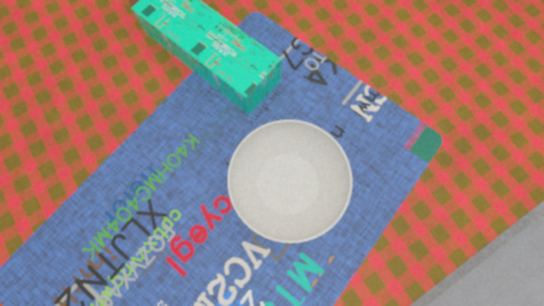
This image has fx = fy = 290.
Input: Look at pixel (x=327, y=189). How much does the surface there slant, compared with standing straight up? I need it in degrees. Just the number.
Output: 47
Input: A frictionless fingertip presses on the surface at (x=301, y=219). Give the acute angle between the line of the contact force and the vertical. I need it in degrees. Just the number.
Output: 42
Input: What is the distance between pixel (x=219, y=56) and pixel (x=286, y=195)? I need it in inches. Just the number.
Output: 6
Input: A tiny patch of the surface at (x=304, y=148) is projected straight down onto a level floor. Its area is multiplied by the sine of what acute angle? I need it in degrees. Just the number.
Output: 47
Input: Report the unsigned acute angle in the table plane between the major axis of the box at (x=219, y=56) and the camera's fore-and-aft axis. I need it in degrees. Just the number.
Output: 50
